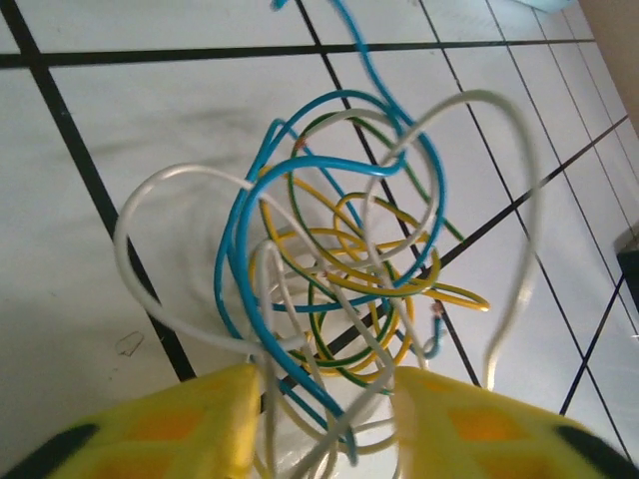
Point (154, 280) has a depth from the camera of 0.096 m.
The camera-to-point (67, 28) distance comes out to 0.099 m.
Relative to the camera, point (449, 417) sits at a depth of 0.068 m.
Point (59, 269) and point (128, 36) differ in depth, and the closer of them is point (59, 269).
